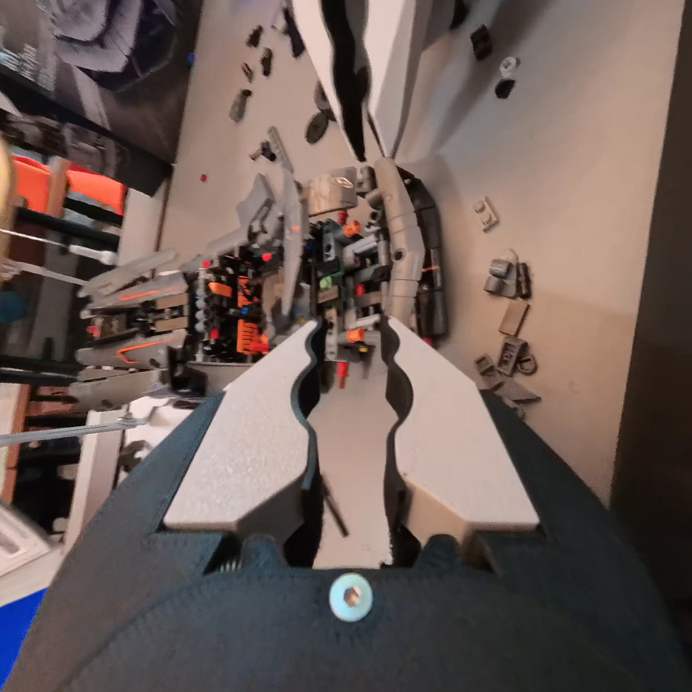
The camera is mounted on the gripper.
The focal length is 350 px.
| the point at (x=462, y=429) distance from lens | 81 millimetres. |
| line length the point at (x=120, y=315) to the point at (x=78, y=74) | 327 millimetres. |
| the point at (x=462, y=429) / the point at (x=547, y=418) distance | 90 millimetres. |
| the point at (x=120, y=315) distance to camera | 257 millimetres. |
